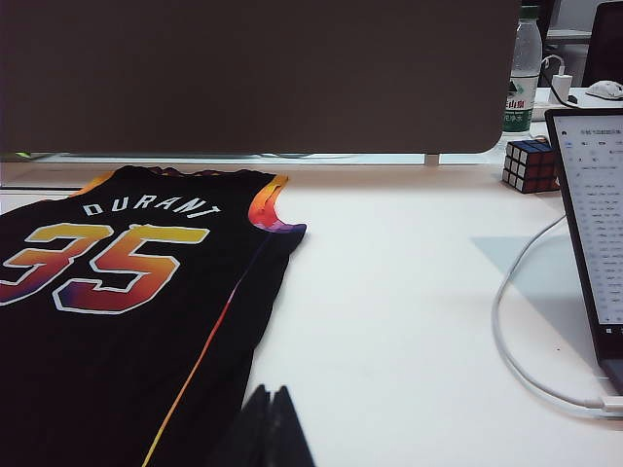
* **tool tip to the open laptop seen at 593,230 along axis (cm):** 23.9
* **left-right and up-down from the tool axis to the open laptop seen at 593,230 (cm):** 21.9 right, then 9.8 down
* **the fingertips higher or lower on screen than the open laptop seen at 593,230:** lower
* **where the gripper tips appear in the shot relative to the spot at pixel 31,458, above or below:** above
